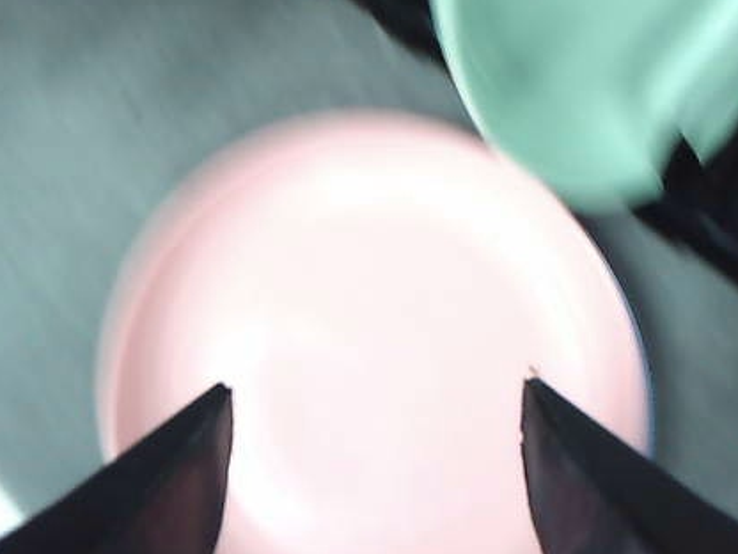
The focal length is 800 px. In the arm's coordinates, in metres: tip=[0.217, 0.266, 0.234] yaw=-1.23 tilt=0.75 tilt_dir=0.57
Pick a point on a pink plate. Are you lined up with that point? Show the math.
Pink plate: at (376, 361)
Spot straight below the gripper: (477, 474)
Offset right in the picture ≈ -0.040 m
Offset up in the picture ≈ 0.044 m
Picture right, in the arm's axes = (cos(yaw), sin(yaw)) = (cos(-1.23), sin(-1.23)) = (0.334, -0.942)
Picture up, in the arm's axes = (-sin(yaw), cos(yaw)) = (0.942, 0.334)
Move = offset right × picture right + offset up × picture up = -0.040 × (0.334, -0.942) + 0.044 × (0.942, 0.334) = (0.028, 0.052) m
Goal = tip + move = (0.217, 0.266) + (0.028, 0.052) = (0.245, 0.318) m
Length of the move = √(0.028² + 0.052²) = 0.059 m
Lined up (within 0.02 m)? 0.059 ≥ 0.02, so no
